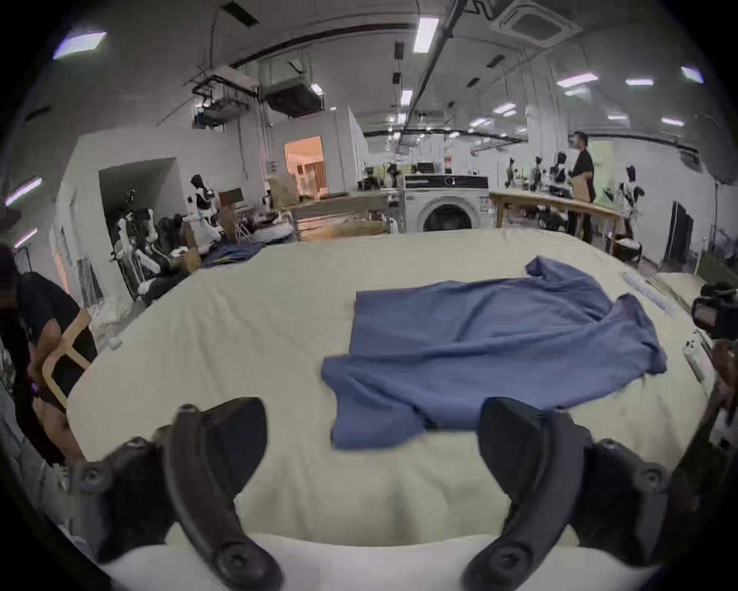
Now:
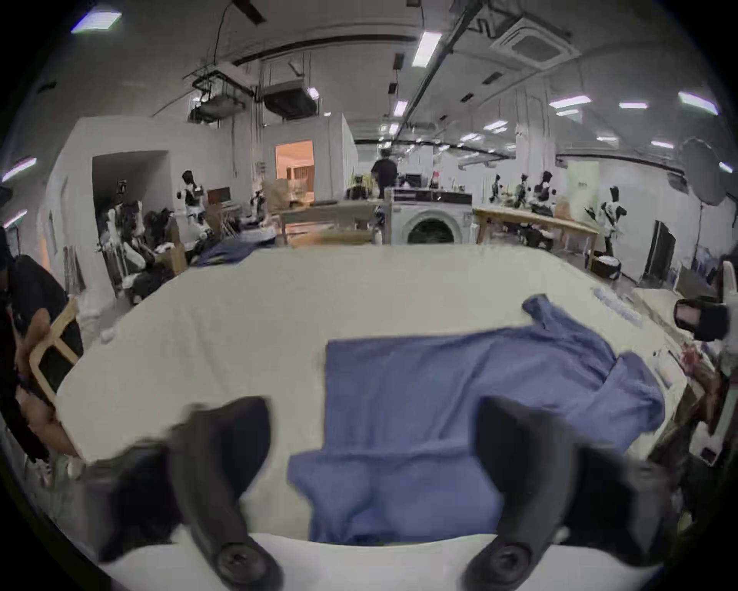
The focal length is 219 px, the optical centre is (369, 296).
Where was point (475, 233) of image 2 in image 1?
[493, 218]
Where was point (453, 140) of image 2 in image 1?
[463, 126]
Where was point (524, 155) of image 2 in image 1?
[537, 137]
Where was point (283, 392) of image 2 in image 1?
[284, 395]
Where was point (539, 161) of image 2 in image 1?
[552, 142]
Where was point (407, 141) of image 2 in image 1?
[416, 130]
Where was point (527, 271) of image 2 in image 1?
[551, 254]
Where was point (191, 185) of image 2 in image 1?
[201, 189]
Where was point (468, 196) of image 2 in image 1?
[483, 179]
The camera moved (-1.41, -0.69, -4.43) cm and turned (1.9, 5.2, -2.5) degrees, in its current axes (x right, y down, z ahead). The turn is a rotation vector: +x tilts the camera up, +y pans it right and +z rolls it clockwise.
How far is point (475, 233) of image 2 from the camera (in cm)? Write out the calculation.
Same point in image 1: (493, 218)
Lens distortion: too large to triangulate
Depth by eye ≈ 150.4 cm
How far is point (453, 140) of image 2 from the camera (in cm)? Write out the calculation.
Same point in image 1: (463, 126)
Lens distortion: too large to triangulate
Depth by eye ≈ 644.6 cm
